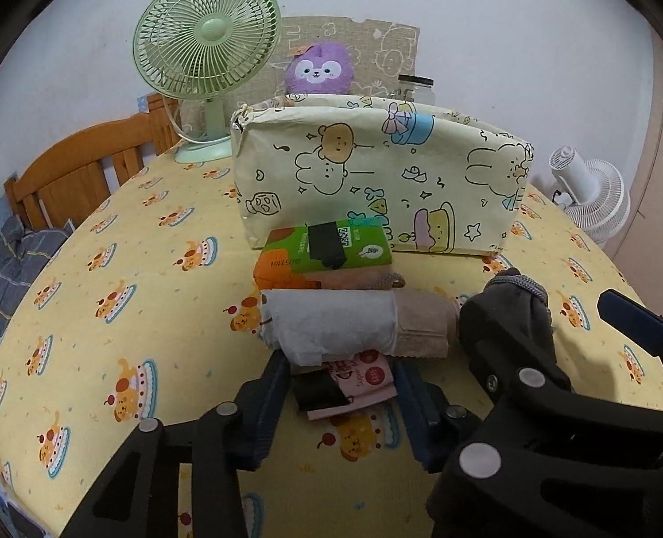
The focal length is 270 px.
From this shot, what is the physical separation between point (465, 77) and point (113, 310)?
77.3 centimetres

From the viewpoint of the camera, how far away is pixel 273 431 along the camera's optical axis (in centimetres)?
7.6

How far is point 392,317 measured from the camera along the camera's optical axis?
0.11m

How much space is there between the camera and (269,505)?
0.240 ft

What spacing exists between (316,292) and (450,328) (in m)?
0.06

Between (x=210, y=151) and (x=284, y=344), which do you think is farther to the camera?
(x=210, y=151)

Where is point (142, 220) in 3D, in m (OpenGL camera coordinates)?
(-0.202, 0.055, -0.239)

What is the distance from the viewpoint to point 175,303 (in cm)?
15.3

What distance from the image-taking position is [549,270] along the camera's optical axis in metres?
0.19

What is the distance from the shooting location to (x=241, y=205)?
16.9 centimetres

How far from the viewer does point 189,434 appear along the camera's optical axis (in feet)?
0.21

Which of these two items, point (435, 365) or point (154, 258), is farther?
point (154, 258)

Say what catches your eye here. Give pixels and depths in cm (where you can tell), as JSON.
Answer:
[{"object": "small pink packet", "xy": [349, 388], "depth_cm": 10.1}, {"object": "green desk fan", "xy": [207, 45]}, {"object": "dark grey drawstring pouch", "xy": [513, 301], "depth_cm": 11.3}, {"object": "purple plush toy", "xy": [318, 69], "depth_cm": 43.0}, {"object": "cream cartoon-print storage box", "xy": [380, 178], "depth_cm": 15.4}]

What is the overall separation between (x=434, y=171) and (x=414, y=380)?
122 mm

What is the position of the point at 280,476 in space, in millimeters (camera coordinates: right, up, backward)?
(-21, -81, -83)

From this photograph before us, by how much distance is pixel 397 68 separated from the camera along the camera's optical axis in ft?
1.60

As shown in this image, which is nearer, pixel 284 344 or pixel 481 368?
pixel 481 368

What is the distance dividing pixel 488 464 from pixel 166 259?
0.739 feet
